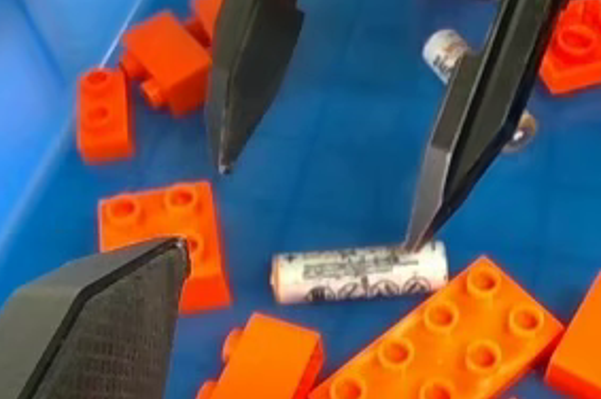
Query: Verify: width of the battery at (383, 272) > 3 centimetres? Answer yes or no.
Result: No
